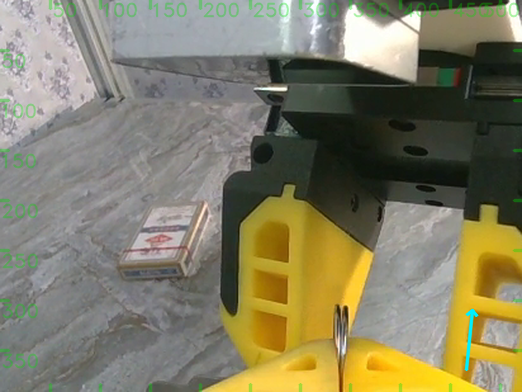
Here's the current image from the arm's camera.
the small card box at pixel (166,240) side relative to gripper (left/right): left
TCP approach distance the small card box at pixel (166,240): 30.7 centimeters
